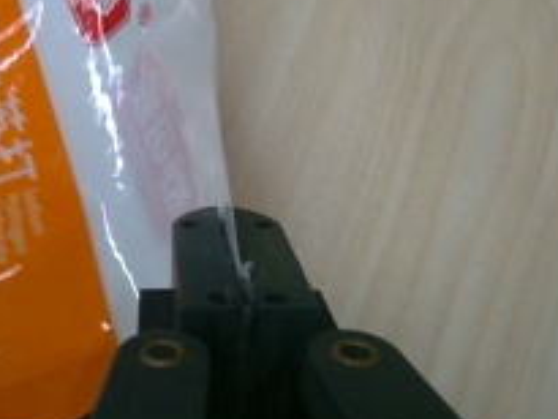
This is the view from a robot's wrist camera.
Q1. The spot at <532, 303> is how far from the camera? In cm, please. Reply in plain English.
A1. The spot at <532, 303> sits 12.8 centimetres from the camera.

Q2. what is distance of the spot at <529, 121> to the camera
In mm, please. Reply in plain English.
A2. The spot at <529, 121> lies at roughly 143 millimetres from the camera.

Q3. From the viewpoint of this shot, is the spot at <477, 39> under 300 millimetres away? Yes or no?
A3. Yes.

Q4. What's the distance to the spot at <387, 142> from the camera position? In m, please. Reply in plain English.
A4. Seen from the camera, the spot at <387, 142> lies at a depth of 0.144 metres.

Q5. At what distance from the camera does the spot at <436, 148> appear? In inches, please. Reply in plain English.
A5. Relative to the camera, the spot at <436, 148> sits at a depth of 5.6 inches.

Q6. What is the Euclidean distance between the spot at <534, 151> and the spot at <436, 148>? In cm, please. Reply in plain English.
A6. The direct distance between the spot at <534, 151> and the spot at <436, 148> works out to 2.0 centimetres.

